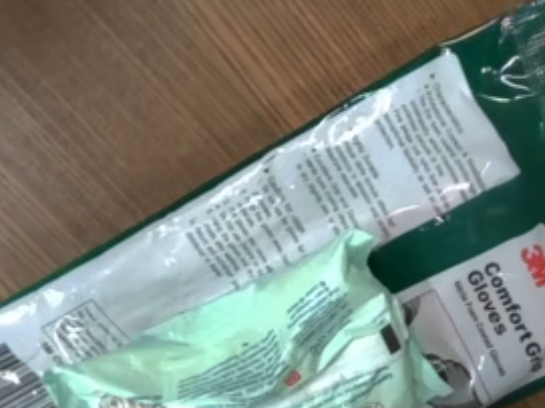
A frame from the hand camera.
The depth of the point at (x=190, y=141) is 252 millimeters.
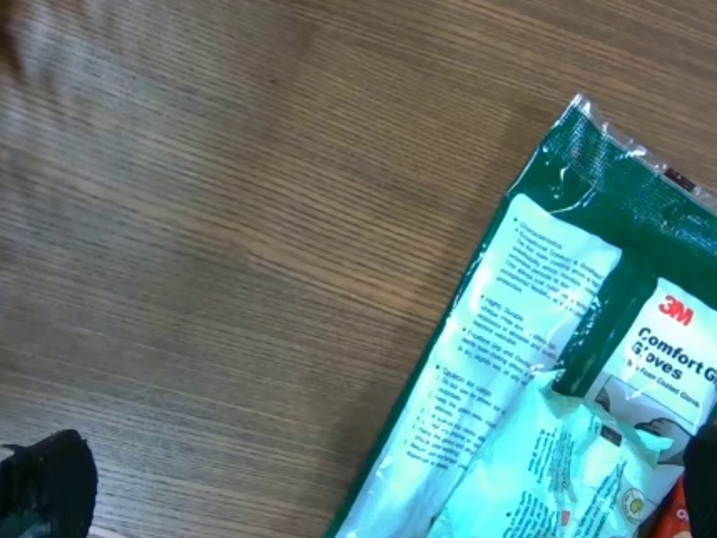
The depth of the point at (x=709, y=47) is 233 millimeters.
